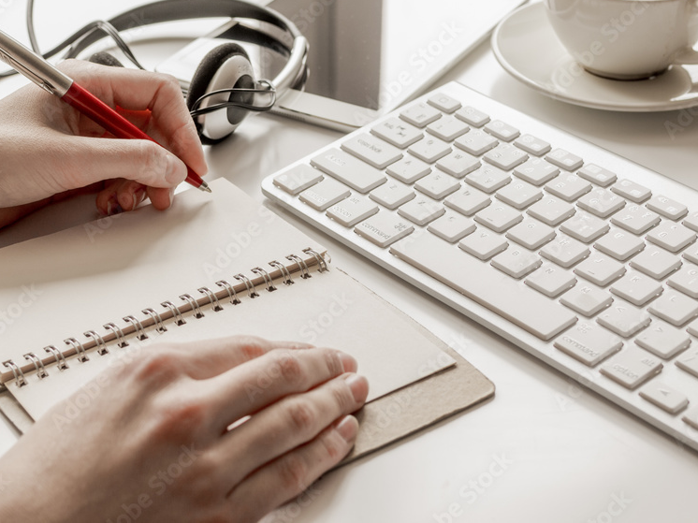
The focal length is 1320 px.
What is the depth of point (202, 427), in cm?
48.4
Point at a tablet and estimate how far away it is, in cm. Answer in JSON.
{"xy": [368, 37], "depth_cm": 75.2}
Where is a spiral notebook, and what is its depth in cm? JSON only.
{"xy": [180, 301], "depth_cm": 55.7}
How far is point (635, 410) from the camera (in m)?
0.51
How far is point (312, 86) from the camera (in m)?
0.71
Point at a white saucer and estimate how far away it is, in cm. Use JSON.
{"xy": [592, 91], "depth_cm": 68.4}
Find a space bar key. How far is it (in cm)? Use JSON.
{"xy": [485, 285], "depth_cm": 56.2}
